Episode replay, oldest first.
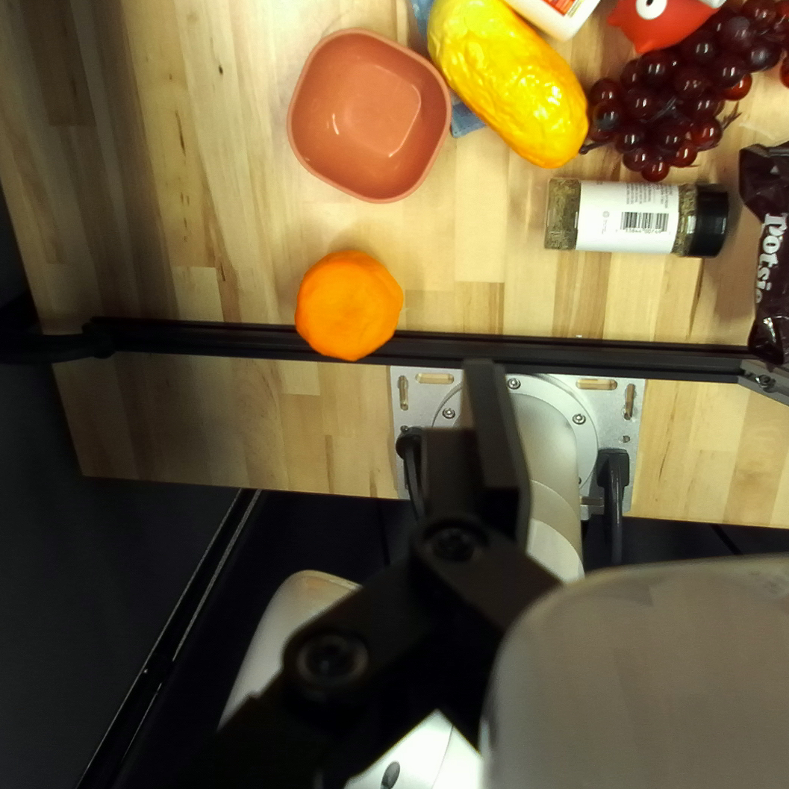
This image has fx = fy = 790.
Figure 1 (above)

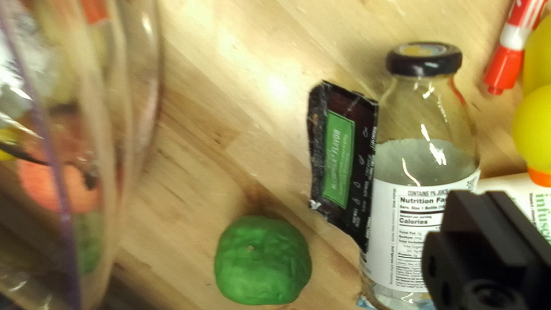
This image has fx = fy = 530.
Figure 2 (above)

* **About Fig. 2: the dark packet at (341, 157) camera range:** 0.337 m
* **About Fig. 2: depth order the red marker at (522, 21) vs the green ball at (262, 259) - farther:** the green ball
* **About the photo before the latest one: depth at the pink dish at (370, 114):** 0.499 m
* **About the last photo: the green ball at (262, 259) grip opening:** 0.071 m
